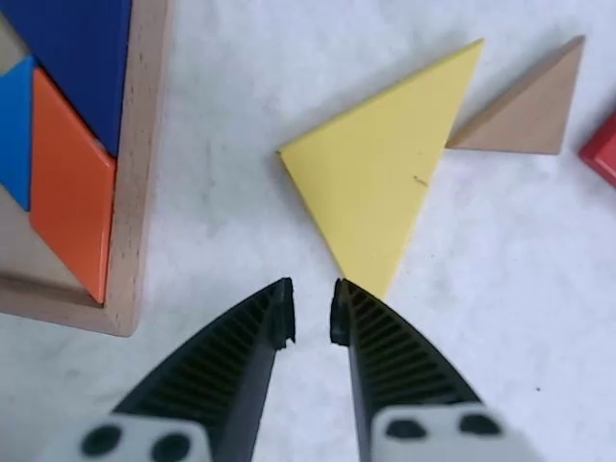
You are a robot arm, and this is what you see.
Operator: need distance the surface at (125, 170) to the surface at (433, 371)
(in m)
Robot: 0.109 m.
Operator: Need depth of the surface at (360, 196) from the camera. (in m)
Robot: 0.136 m.
Operator: What distance separates the surface at (182, 251) from the camera in m?
Robot: 0.150 m.
Operator: How far off is the surface at (518, 97) from whoever took this picture in m?
Robot: 0.125 m.
